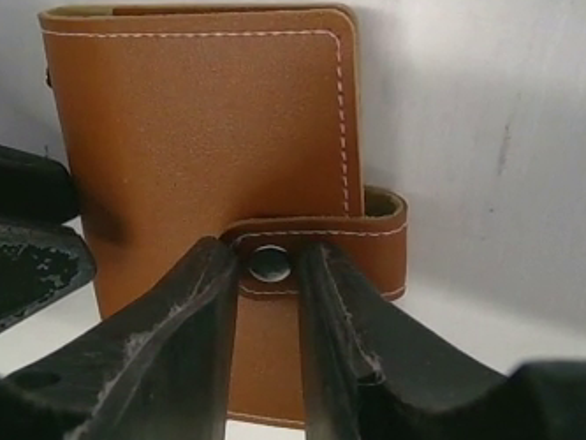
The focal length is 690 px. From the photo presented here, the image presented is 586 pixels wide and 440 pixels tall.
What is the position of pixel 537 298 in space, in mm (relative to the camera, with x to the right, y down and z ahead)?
(58, 18, 166)

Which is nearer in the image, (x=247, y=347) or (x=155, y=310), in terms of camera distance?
(x=155, y=310)

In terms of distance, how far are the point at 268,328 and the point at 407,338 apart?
9.1 cm

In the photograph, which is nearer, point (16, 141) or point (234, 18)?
point (234, 18)

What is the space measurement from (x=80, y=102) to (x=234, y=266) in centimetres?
5.4

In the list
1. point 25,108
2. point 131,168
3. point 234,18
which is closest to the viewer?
point 234,18

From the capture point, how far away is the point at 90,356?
0.268 feet

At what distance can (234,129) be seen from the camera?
153mm

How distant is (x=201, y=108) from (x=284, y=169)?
2.3 cm

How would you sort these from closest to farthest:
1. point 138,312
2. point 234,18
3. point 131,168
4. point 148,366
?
point 148,366 → point 138,312 → point 234,18 → point 131,168

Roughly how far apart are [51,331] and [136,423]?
0.183 metres

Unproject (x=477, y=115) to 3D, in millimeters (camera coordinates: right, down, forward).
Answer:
(40, -23, 149)

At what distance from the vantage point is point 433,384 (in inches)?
2.89

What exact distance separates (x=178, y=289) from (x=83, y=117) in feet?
0.230

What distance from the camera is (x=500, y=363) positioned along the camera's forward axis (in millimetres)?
178

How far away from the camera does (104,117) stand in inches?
6.16

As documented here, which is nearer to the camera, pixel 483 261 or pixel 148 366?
pixel 148 366

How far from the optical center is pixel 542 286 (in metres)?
0.164

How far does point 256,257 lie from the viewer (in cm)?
16.3

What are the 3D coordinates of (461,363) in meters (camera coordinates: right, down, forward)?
(0.020, 0.016, 0.081)

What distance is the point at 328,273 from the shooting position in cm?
11.7

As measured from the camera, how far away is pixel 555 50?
0.455 feet

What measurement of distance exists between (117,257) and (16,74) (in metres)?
0.056
